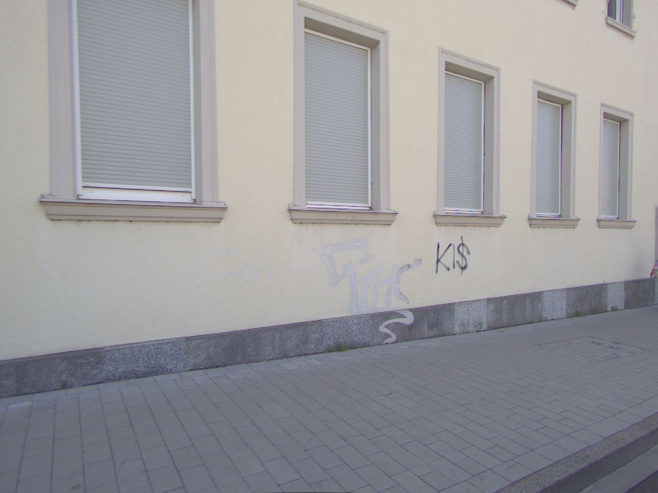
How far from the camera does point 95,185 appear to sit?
12.2ft

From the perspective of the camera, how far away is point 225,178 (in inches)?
168

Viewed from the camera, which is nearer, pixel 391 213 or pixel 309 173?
pixel 309 173

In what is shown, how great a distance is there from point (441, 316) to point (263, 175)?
11.1 ft

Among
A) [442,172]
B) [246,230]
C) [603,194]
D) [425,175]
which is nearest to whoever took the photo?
[246,230]

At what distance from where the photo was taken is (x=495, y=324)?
6.84 meters

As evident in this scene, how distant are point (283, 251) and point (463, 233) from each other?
3164 millimetres

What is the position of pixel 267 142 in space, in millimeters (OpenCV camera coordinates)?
(-694, -1125, 4527)

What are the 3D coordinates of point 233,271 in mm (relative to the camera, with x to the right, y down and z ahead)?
(-1033, 260, 4315)

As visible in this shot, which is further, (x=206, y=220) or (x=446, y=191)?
(x=446, y=191)

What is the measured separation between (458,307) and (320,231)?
2.73 meters

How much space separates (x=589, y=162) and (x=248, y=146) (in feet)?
24.7

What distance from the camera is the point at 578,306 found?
27.4 ft

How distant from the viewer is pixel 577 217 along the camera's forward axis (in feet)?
27.4

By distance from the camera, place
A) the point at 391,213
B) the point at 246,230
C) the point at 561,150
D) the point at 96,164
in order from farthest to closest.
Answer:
the point at 561,150 > the point at 391,213 > the point at 246,230 > the point at 96,164

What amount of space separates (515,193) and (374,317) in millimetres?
3620

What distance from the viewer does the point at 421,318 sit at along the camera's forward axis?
586 centimetres

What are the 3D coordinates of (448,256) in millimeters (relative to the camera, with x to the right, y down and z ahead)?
(1798, 157, 6220)

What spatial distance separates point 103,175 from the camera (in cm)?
377

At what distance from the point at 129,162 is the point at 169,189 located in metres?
0.45

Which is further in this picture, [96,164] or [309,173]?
[309,173]

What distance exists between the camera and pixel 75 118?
3.64 meters

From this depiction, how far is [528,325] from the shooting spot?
6.93 meters
